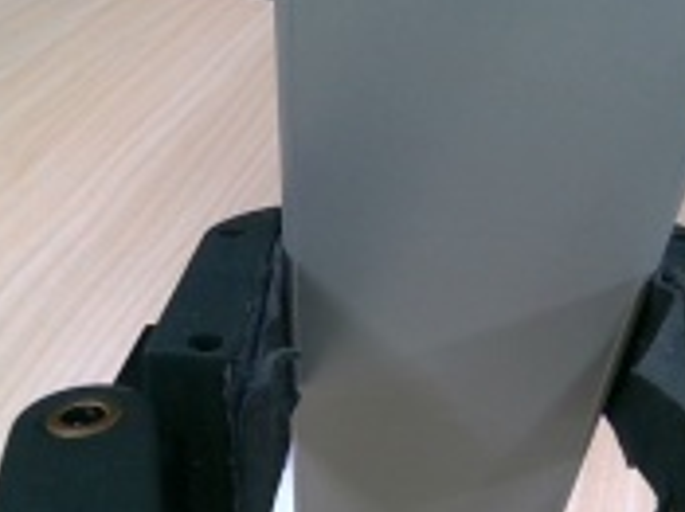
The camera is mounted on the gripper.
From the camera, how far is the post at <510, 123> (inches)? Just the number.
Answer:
3.2
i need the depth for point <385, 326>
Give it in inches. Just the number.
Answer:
3.8
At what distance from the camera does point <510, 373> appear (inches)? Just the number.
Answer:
3.9
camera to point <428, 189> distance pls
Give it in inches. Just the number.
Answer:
3.4
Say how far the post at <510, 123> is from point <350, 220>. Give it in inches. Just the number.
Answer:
0.8
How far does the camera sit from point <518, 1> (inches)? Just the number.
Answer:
2.9
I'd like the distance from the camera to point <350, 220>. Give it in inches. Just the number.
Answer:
3.5
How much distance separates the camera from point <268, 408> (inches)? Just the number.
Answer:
3.4
